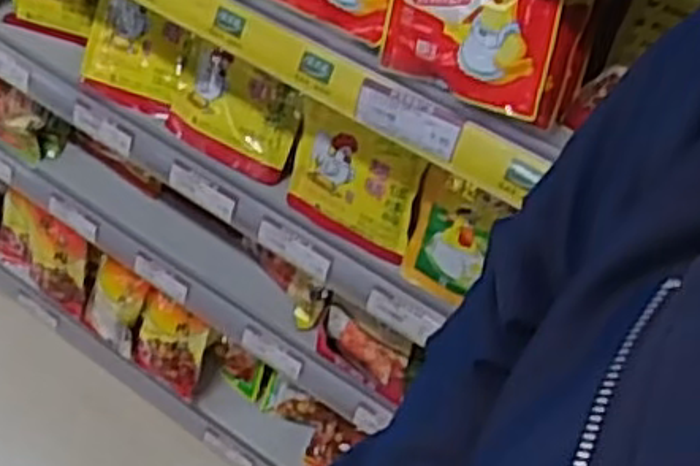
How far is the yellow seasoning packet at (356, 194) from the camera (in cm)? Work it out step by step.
Opposite edges: (304, 100), (399, 265)
Real size ≈ 19.4 cm
Apparent size = sqrt((399 - 304)^2 + (265 - 100)^2) = 190 px
Focal length ≈ 970 px
Depth = focal length * real size / apparent size = 970 * 19.4 / 190 = 99.0 cm
